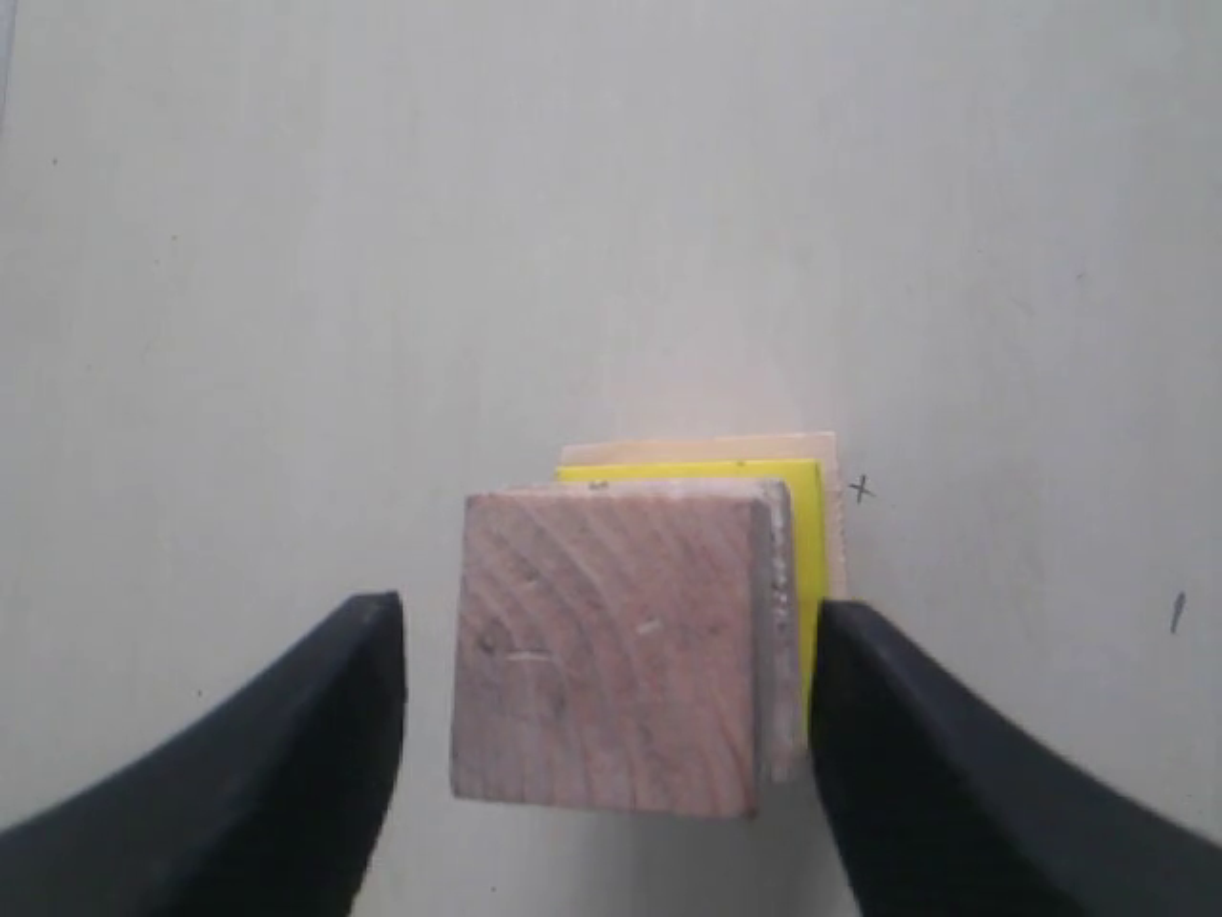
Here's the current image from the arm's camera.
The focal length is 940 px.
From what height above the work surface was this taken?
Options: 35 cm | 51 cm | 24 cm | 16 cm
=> 35 cm
